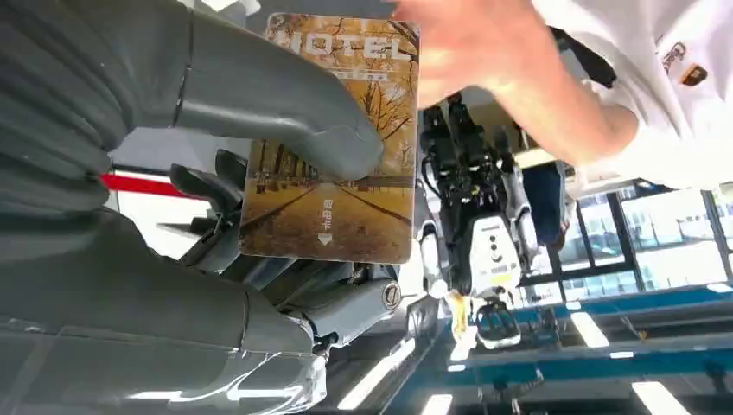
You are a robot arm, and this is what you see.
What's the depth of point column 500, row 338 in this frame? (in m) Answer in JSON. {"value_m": 1.87}
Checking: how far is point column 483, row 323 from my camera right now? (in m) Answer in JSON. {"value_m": 1.97}
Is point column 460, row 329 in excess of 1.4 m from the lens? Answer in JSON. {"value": true}
